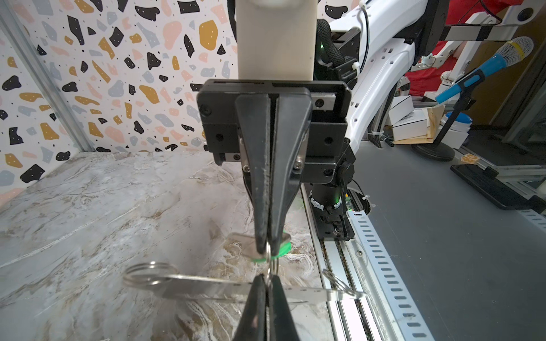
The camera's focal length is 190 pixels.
(1) camera to pixel (215, 24) distance pls
(Unit: centimetres)
Solution: Approximately 52.0 centimetres.
(2) What distance separates pixel (215, 24) from pixel (266, 275) in centimetres?
Solution: Approximately 62.6 centimetres.
(3) Tell me the distance between pixel (233, 228) and pixel (112, 42). (Unit: centimetres)
Solution: Approximately 58.8 centimetres.
(4) How much is the distance from pixel (306, 113) to pixel (354, 33) in centimetres?
Solution: Approximately 21.9 centimetres.
(5) Is pixel (266, 275) further away from the camera than pixel (322, 273)?
Solution: No.
(6) Find out if pixel (306, 113) is farther than 8 centimetres from the camera
Solution: Yes.
(7) Is pixel (112, 42) more in the foreground than pixel (233, 228)?
Solution: No.
